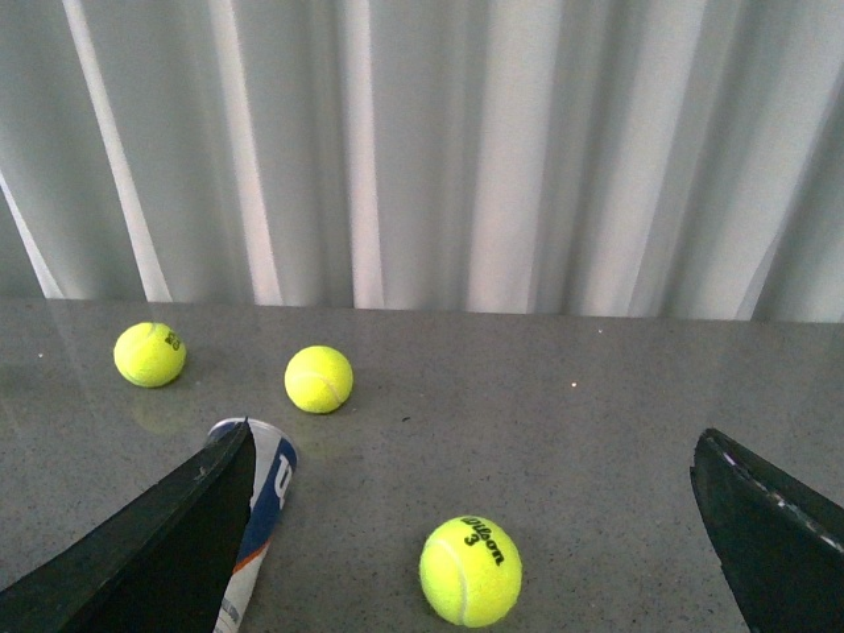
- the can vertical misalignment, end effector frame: down: 0.242 meters
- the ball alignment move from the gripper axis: right: 0.021 meters / down: 0.226 meters
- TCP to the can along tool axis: 0.201 meters
